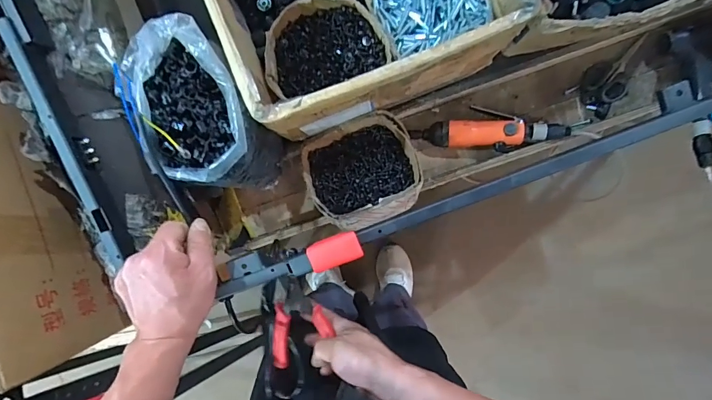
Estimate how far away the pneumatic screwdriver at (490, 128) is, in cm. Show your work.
Edges: (409, 131), (571, 133)
Physical size across the view ≈ 26.0 cm
Size in the image = √((571 - 409)² + (133 - 131)²) = 162 px
Focal length ≈ 400 px
Distance from the camera = focal length × physical size / size in the image = 400 × 26.0 / 162 = 64.2 cm
